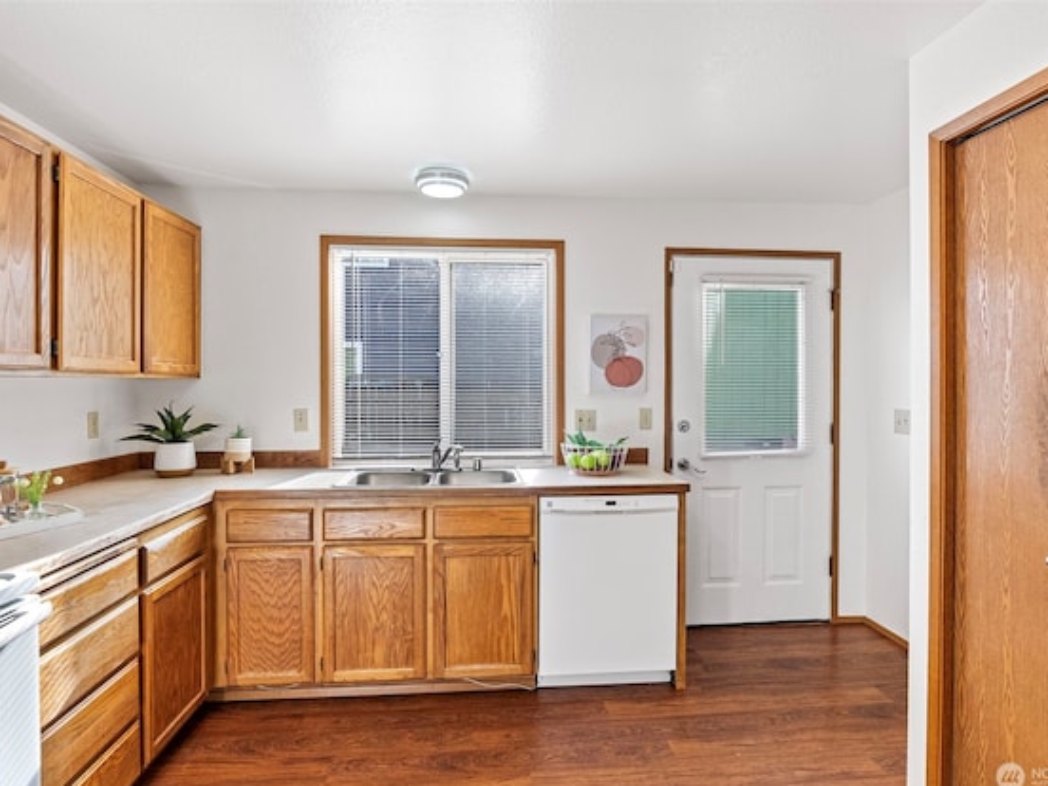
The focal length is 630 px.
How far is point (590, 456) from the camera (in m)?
2.93
